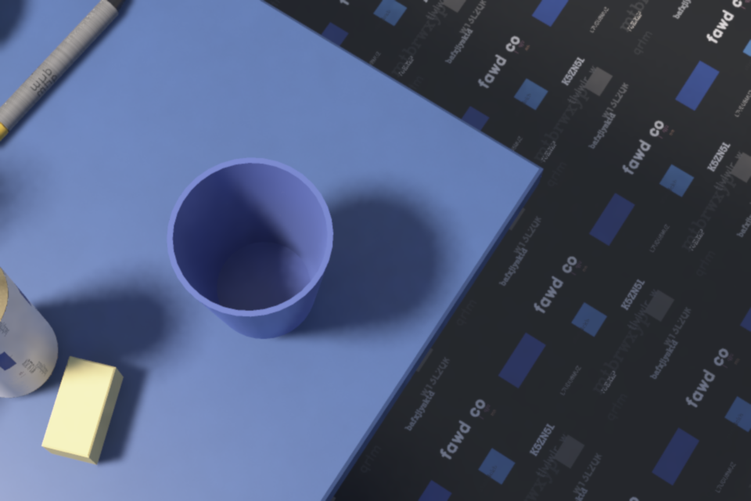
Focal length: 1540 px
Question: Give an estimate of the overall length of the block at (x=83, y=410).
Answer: 0.055 meters.

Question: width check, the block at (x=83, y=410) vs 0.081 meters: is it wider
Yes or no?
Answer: No.

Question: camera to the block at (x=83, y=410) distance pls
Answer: 0.860 meters.

